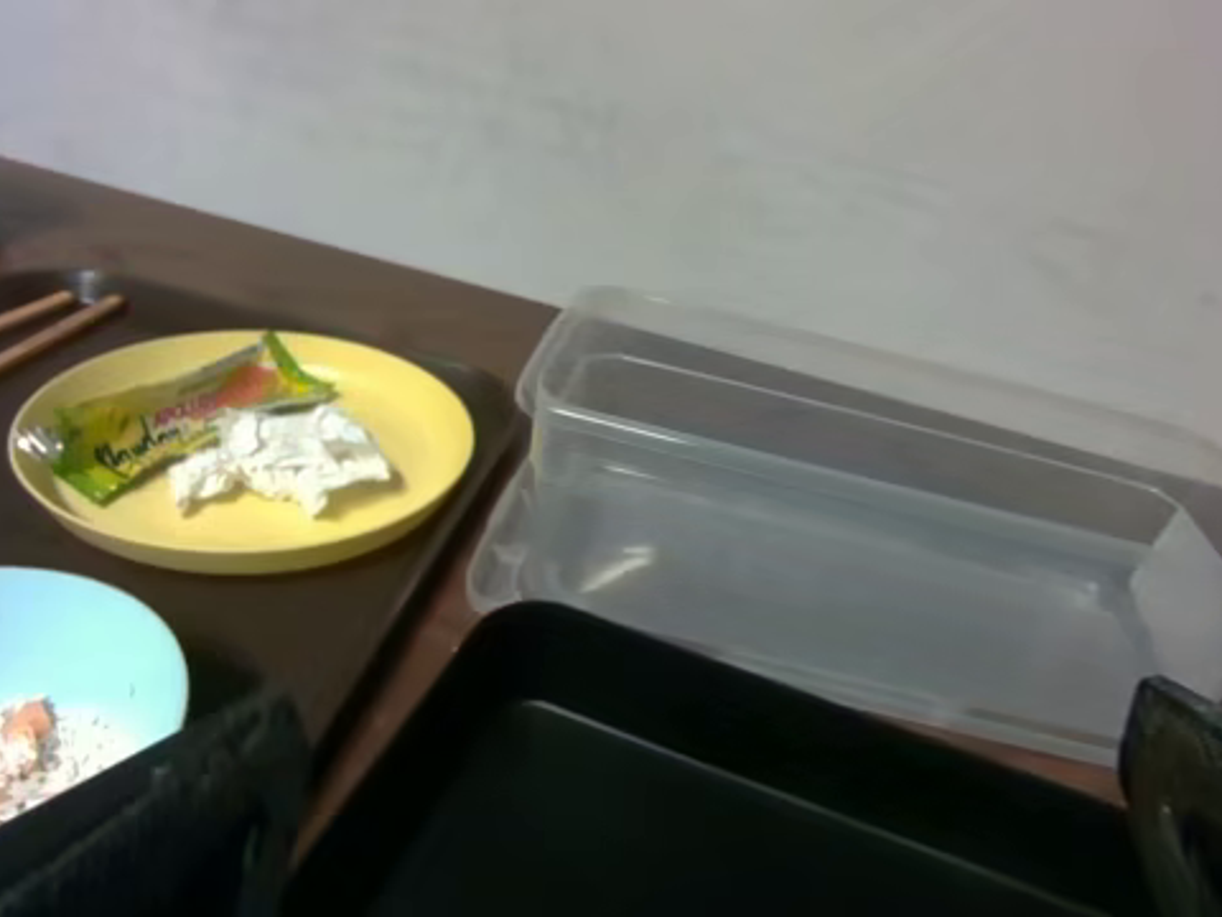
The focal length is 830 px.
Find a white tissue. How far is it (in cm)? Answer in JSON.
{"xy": [294, 457], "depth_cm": 35.3}
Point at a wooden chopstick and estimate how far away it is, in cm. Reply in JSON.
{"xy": [90, 314], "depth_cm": 44.1}
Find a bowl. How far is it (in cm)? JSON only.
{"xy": [6, 632], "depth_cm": 23.8}
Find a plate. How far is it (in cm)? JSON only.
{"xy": [243, 533], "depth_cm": 33.5}
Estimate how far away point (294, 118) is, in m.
0.575
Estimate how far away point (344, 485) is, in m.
0.353
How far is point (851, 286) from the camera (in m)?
0.575
